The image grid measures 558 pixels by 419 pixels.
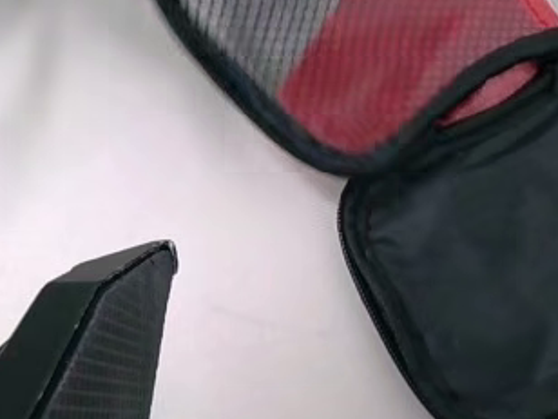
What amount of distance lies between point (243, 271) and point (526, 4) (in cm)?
13.9

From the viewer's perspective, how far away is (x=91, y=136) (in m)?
0.264

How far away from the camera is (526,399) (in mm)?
210

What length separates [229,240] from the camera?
25.0 cm

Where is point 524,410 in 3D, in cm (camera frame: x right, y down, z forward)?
(7.3, 6.0, 20.9)

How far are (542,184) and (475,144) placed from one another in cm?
2.7

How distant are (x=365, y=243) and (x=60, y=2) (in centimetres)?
15.3

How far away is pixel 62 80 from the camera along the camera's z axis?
0.273 metres

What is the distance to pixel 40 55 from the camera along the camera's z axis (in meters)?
0.276

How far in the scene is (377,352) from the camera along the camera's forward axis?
231 millimetres

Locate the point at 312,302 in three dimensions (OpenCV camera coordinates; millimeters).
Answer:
(11, 31, 239)

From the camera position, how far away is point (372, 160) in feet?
0.789

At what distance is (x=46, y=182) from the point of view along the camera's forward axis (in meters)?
0.256

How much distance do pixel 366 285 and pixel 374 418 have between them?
0.042 metres

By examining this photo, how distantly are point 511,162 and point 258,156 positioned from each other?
92 mm

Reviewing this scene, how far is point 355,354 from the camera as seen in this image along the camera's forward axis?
0.755 ft

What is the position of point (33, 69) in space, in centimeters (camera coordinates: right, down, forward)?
(-9.1, -5.2, 27.3)

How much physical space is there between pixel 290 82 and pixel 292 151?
2.4cm
